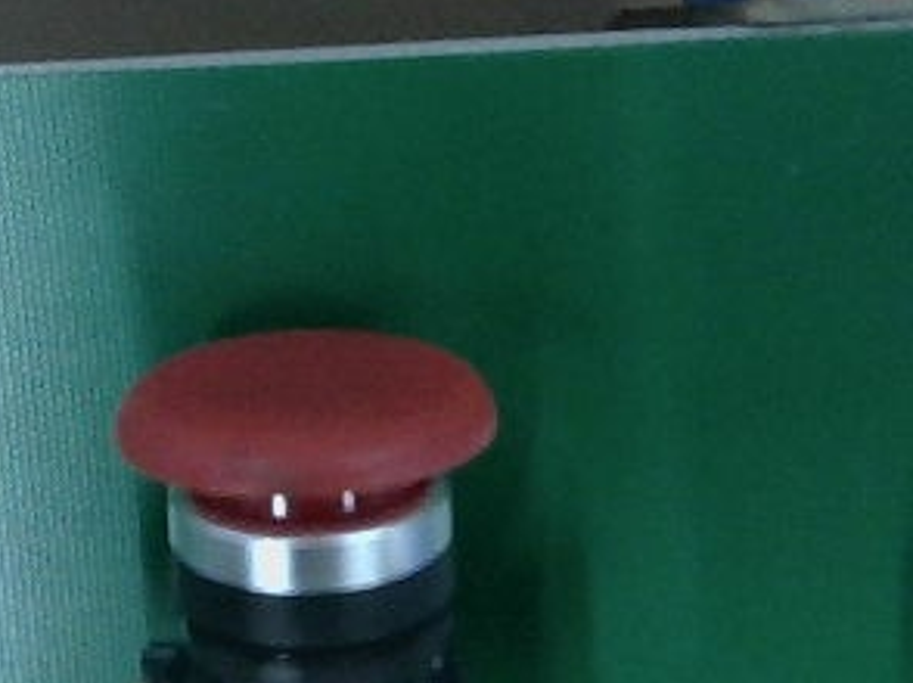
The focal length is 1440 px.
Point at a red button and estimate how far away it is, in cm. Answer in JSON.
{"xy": [308, 429], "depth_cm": 14.2}
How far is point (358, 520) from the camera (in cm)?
14.5
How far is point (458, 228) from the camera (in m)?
0.163
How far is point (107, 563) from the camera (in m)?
0.173
